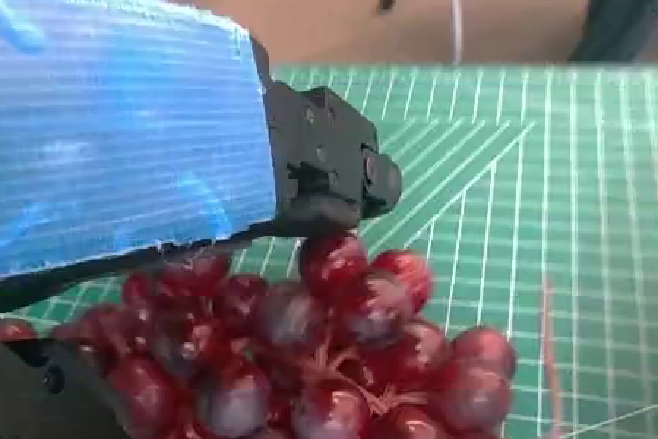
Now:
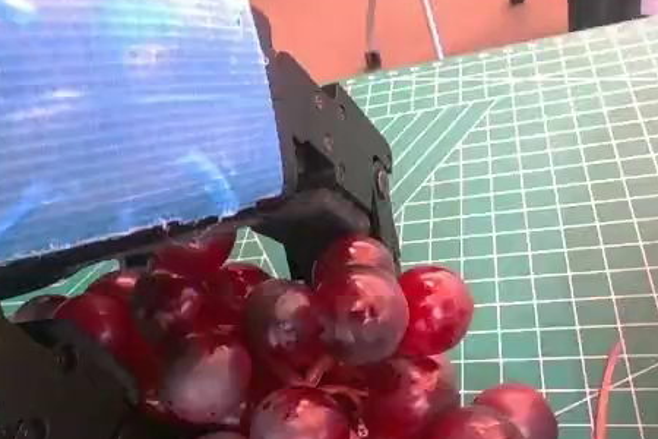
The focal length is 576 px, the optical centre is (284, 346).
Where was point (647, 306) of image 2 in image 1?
[635, 358]
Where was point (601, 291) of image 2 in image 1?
[599, 338]
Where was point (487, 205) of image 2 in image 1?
[511, 234]
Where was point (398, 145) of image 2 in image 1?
[435, 155]
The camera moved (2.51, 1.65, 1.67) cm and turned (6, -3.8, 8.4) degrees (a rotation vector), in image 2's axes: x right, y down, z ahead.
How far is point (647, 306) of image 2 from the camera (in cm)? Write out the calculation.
Same point in image 1: (635, 358)
Lens distortion: small
Without the rotation = (635, 358) rotated by (-6, 3.8, -8.4) degrees = (693, 363)
Shift in y = 363 − 306 = 57 px
Pixels from centre = 363 − 346 = 17 px
Depth = (focal length × move down − pixels from centre × move ahead) ÷ shift = (576 × 1.65 − 17 × 1.67) ÷ 57 = (950.4 − 28.39) ÷ 57 = 922.01 ÷ 57 = 16.2 cm
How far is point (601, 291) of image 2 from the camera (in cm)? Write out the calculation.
Same point in image 1: (599, 338)
Lens distortion: small
Without the rotation = (599, 338) rotated by (-6, 3.8, -8.4) degrees = (650, 348)
Shift in y = 348 − 291 = 57 px
Pixels from centre = 348 − 346 = 2 px
Depth = (focal length × move down − pixels from centre × move ahead) ÷ shift = (576 × 1.65 − 2 × 1.67) ÷ 57 = (950.4 − 3.34) ÷ 57 = 947.06 ÷ 57 = 16.6 cm
